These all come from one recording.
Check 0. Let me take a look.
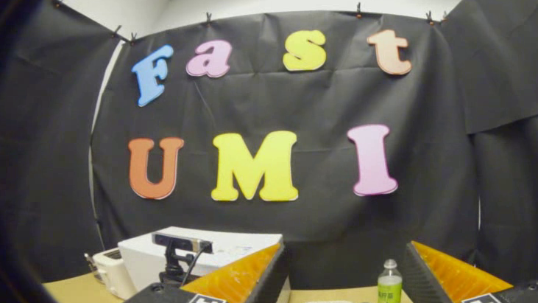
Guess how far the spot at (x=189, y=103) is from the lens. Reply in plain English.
1016 mm or so.

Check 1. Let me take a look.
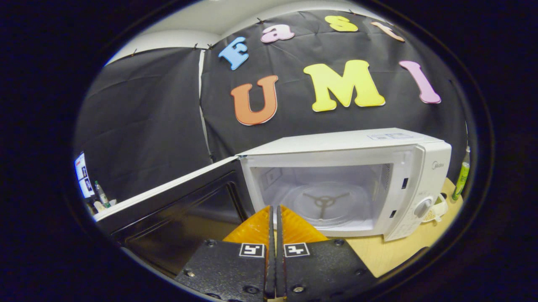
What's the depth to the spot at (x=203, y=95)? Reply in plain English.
Looks like 746 mm.

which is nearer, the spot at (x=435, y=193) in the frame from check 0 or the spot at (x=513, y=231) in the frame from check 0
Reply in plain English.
The spot at (x=513, y=231) in the frame from check 0.

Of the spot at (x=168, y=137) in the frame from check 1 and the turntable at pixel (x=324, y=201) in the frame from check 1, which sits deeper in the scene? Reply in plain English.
It would be the spot at (x=168, y=137) in the frame from check 1.

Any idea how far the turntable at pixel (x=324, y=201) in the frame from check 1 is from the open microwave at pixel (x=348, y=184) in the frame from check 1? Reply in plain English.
I'd say 130 mm.

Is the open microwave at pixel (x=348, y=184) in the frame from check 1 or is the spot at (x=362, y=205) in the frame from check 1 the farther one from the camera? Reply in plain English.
I think the open microwave at pixel (x=348, y=184) in the frame from check 1.

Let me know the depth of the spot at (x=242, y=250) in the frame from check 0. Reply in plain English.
541 mm.

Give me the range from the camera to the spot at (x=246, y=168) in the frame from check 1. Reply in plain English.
Its depth is about 282 mm.

